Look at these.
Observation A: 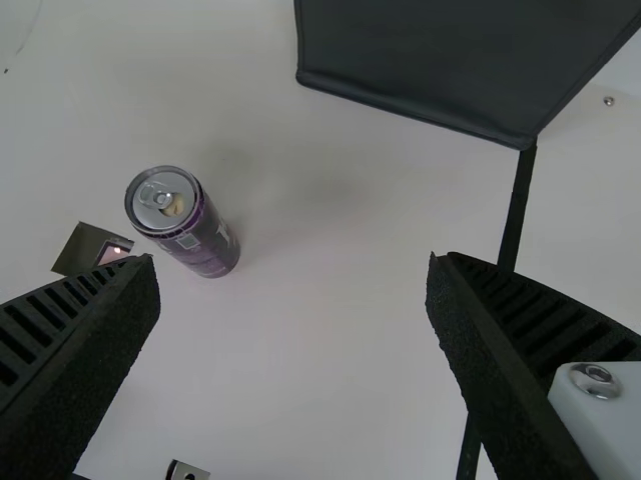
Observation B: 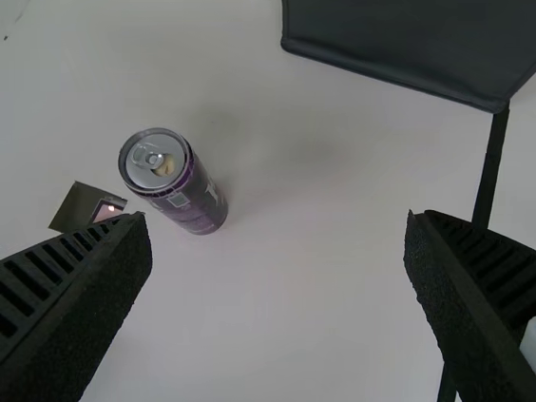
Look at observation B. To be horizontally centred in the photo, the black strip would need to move left.
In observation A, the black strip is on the right.
